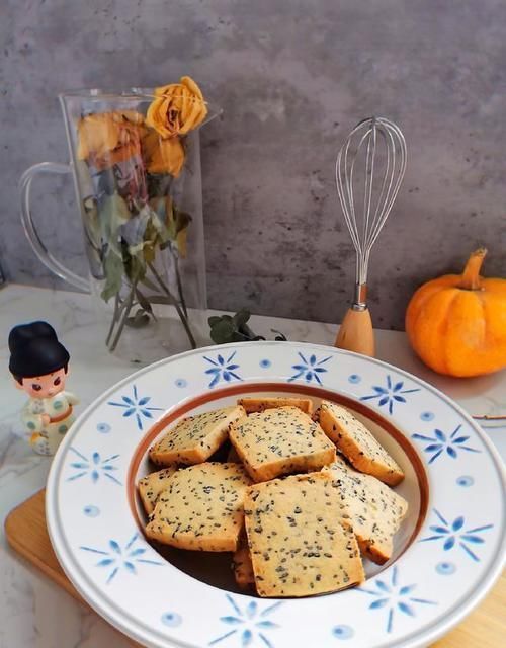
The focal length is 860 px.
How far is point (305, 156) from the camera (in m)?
0.638
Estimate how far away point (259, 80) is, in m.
0.621
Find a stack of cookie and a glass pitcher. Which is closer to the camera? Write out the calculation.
Stack of cookie: at (276, 494), depth ~ 47.4 cm
Glass pitcher: at (133, 222), depth ~ 58.7 cm
Depths: 47.4 < 58.7
Closer to the camera: stack of cookie
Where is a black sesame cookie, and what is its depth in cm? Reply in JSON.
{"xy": [300, 538], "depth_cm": 45.4}
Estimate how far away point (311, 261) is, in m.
0.680
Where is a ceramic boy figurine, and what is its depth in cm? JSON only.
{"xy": [41, 384], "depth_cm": 53.0}
